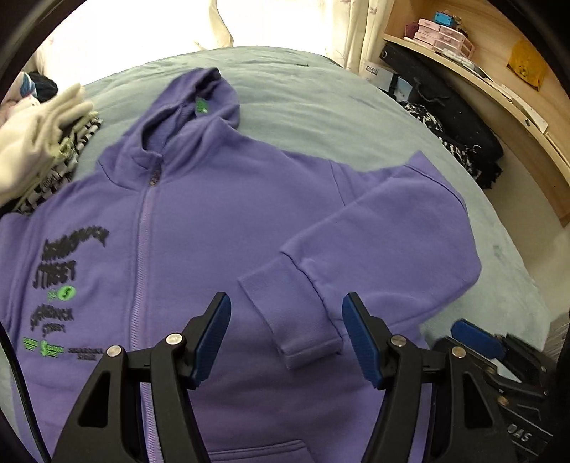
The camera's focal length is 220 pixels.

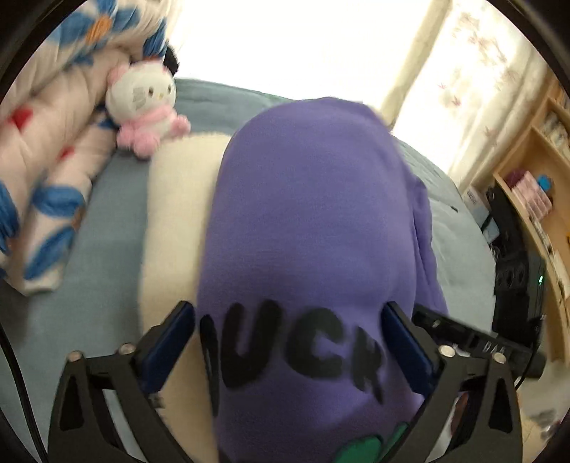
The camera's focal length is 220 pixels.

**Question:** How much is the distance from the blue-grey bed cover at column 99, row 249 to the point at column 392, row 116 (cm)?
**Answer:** 110.5 cm

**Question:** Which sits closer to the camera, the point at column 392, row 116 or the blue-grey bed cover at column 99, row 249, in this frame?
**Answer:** The blue-grey bed cover at column 99, row 249

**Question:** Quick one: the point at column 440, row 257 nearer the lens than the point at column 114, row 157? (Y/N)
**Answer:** N

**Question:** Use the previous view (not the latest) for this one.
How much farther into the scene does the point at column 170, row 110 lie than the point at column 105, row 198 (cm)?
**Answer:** 6.6 cm

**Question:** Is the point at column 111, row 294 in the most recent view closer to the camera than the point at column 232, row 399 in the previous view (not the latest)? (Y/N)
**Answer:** N

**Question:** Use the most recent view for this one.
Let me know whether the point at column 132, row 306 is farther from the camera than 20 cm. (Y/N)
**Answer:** Y

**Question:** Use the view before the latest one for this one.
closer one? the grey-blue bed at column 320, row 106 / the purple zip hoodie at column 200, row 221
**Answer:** The purple zip hoodie

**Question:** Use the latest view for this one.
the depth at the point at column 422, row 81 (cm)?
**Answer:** 60.9 cm

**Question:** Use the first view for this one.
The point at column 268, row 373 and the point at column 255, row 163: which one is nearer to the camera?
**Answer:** The point at column 268, row 373

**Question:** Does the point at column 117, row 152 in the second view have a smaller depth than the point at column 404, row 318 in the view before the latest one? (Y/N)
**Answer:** N

